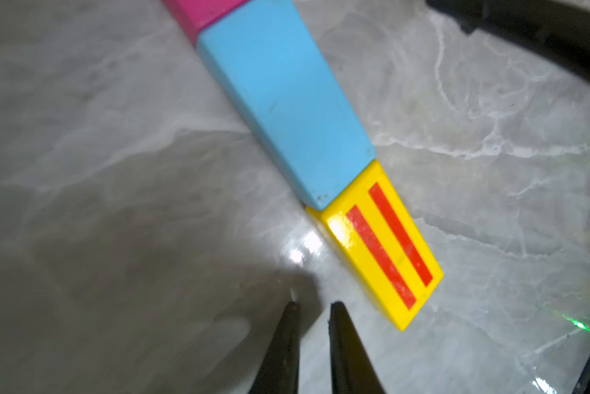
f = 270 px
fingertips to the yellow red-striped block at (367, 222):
0.018 m to the right, 0.030 m up, 0.012 m forward
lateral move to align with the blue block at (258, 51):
0.015 m to the left
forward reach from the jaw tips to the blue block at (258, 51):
0.017 m
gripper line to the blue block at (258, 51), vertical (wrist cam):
0.081 m up
